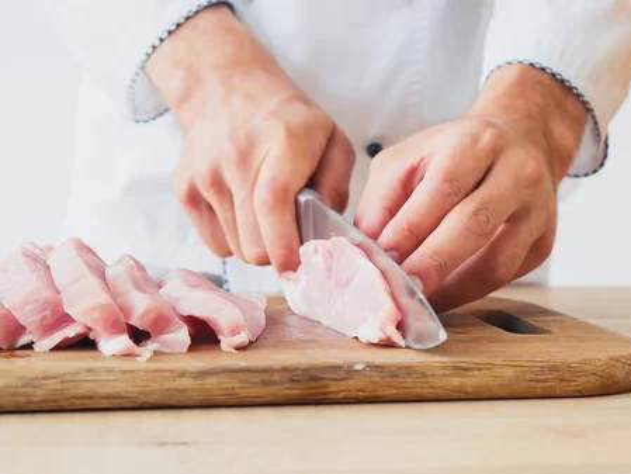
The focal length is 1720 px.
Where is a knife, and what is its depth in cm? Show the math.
Position in the image: (395, 277)
Edges: (300, 191), (443, 341)
Apparent size = sqrt((443 - 300)^2 + (341 - 191)^2) = 207 px
Physical size: about 14.5 cm
Distance from the camera = focal length * physical size / apparent size = 1720 * 14.5 / 207 = 120.5 cm
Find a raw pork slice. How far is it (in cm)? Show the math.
Position in the image: (343, 291)
Edges: (300, 255), (404, 341)
Apparent size = sqrt((404 - 300)^2 + (341 - 255)^2) = 135 px
Physical size: about 9.8 cm
Distance from the camera = focal length * physical size / apparent size = 1720 * 9.8 / 135 = 124.9 cm
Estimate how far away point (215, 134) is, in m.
1.40
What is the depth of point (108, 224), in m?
1.76
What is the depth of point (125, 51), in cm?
153.5
